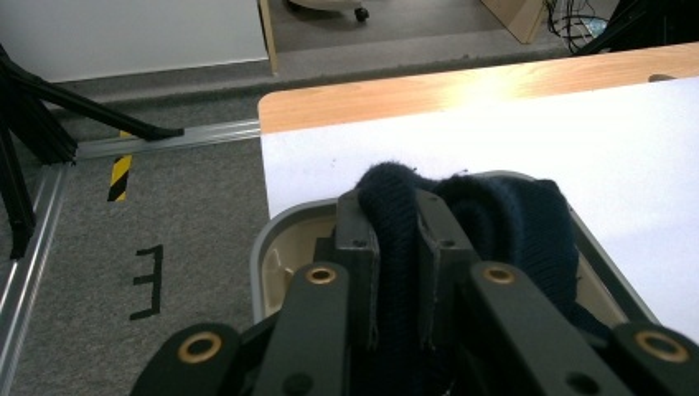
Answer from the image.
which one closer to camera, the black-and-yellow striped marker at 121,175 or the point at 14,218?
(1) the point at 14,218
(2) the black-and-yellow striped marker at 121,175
1
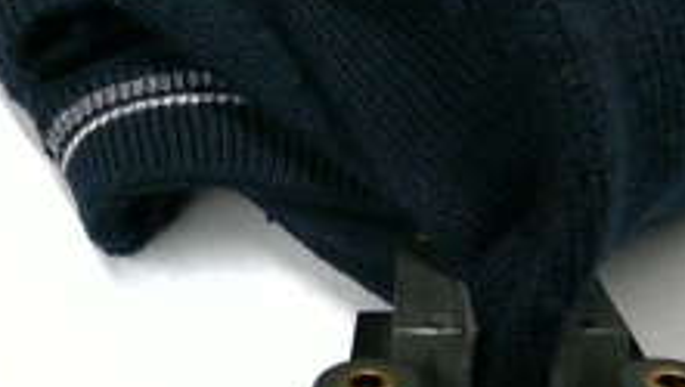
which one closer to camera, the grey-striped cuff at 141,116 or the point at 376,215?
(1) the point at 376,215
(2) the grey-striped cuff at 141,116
1
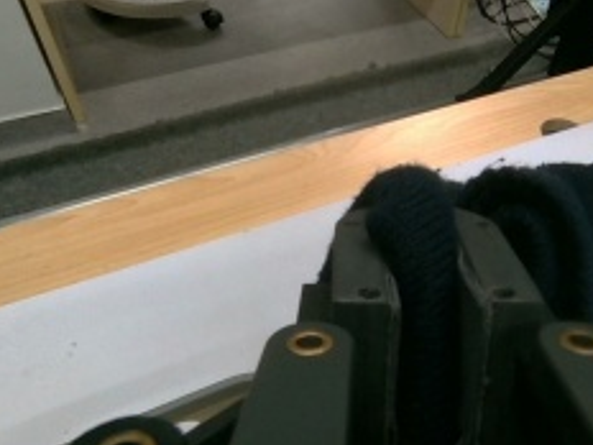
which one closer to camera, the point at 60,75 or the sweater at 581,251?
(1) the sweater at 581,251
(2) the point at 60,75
1
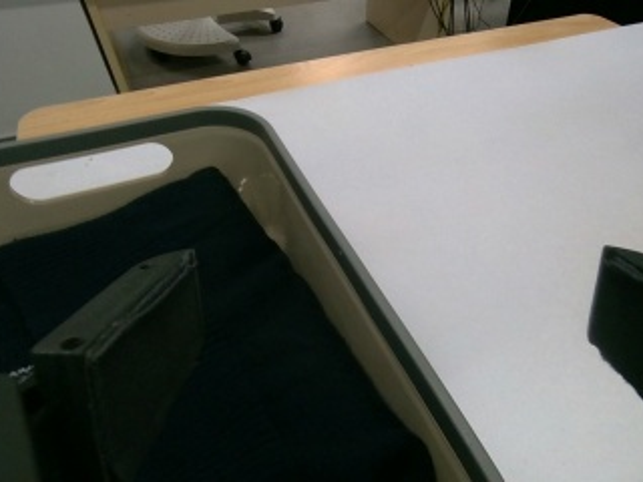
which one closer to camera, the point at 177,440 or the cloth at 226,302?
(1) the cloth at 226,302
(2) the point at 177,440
2
